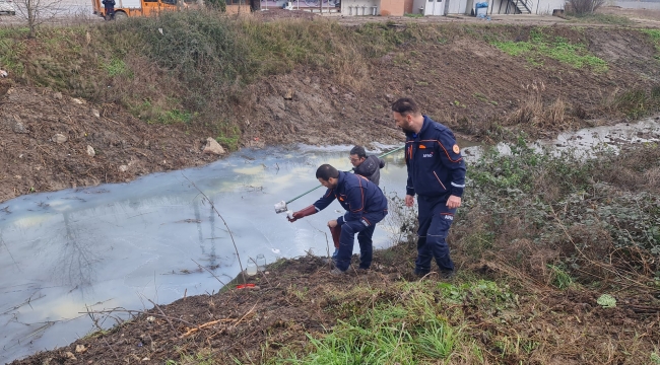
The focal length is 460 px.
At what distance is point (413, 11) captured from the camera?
1058 inches

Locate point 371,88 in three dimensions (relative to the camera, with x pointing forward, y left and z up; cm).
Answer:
(1377, -123, 281)

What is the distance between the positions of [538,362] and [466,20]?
2163cm

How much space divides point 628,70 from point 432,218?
63.5ft

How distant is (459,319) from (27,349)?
3945 millimetres

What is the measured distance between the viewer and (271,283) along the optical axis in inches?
194

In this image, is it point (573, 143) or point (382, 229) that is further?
point (573, 143)

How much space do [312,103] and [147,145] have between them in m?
4.57

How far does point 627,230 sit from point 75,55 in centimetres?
1088

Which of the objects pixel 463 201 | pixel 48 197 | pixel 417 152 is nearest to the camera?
pixel 417 152

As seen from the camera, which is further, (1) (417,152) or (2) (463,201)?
(2) (463,201)

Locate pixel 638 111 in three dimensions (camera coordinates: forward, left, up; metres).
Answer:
(13.94, -9.34, 2.17)

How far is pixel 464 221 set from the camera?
18.4 ft

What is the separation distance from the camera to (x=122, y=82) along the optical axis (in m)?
10.3

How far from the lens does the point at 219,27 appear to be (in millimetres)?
11836

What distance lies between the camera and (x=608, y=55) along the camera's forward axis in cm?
2067

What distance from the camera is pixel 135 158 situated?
8.94 metres

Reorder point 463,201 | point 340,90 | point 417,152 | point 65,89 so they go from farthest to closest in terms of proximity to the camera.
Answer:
point 340,90, point 65,89, point 463,201, point 417,152

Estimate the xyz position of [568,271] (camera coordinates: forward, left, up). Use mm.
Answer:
(4398, -2278, -850)

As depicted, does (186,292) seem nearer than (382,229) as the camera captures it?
Yes

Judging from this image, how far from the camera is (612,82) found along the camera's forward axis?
1753 centimetres

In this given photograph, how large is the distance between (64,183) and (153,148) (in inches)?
73.8

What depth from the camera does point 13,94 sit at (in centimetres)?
891
